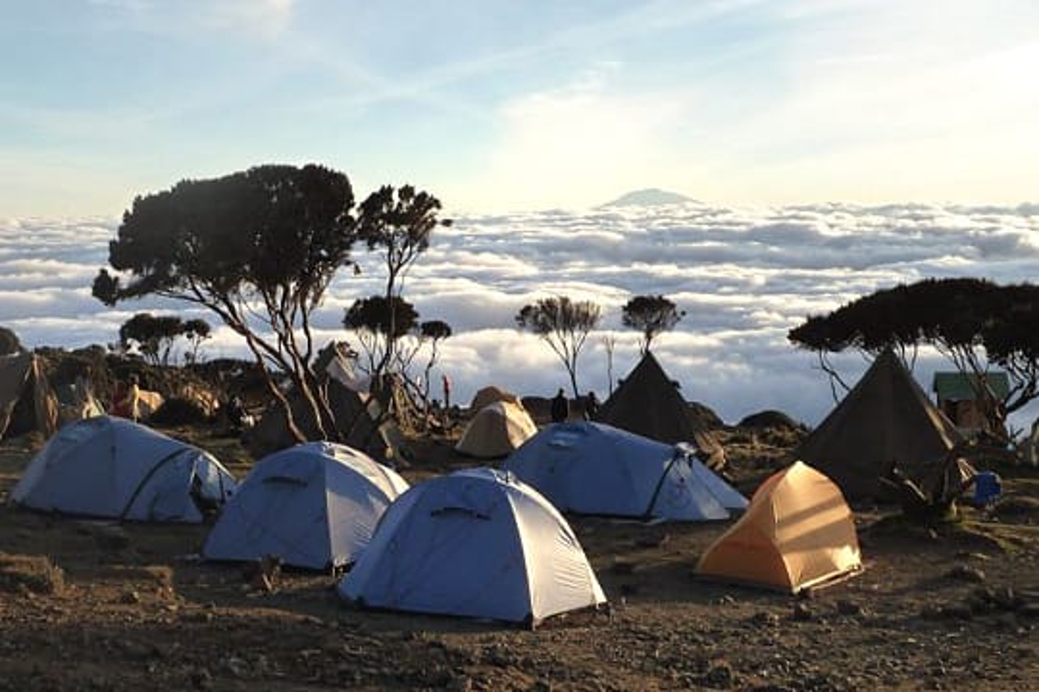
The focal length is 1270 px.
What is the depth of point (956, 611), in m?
13.352
